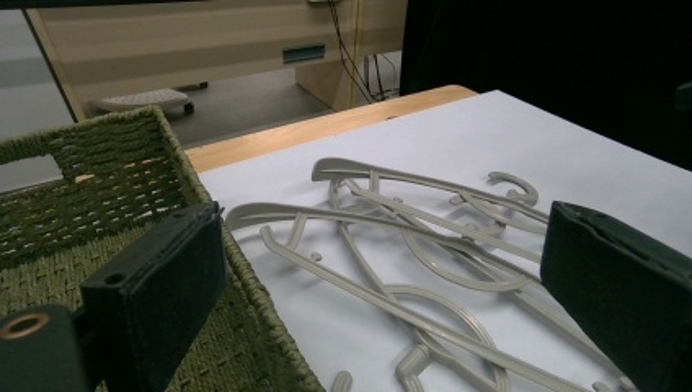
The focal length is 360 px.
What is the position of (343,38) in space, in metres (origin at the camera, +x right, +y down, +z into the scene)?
(-0.015, -0.728, 1.633)

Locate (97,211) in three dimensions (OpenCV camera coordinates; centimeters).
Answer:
(-23.0, 1.4, 32.3)

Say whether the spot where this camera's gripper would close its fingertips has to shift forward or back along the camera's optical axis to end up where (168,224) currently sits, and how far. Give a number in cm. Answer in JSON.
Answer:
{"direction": "back", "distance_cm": 3.5}

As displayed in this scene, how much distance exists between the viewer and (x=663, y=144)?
2.964 ft

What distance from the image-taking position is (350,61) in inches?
68.09

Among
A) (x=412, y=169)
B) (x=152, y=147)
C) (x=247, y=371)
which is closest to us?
(x=247, y=371)

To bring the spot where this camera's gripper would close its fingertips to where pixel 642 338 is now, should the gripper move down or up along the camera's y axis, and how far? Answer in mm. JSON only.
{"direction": "down", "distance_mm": 20}

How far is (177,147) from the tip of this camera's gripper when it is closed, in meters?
0.20

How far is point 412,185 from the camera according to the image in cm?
44.4

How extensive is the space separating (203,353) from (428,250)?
22.1cm

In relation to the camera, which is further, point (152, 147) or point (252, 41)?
point (252, 41)

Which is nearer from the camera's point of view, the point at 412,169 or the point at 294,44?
the point at 412,169

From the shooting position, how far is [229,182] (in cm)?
42.7

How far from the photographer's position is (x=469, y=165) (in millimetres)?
489

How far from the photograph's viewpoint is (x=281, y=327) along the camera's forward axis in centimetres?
15.2

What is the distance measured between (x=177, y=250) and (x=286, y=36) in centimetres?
160.3

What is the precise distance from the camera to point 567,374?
0.26m

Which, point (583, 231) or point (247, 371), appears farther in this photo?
point (247, 371)

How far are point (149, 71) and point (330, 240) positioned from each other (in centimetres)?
124.3

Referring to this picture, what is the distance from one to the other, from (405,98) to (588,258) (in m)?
0.66

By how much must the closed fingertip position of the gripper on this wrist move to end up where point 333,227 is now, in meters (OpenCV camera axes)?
(-0.023, 0.026, 0.262)

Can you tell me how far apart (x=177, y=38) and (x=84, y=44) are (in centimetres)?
28.3

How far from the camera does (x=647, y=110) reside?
911 millimetres

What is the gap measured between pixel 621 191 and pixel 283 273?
0.44m

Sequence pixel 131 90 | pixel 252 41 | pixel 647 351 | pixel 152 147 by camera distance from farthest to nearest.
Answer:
pixel 252 41 > pixel 131 90 > pixel 152 147 > pixel 647 351

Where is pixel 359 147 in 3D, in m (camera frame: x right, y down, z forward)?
(0.019, -0.069, 0.508)

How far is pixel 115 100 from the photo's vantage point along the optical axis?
1643mm
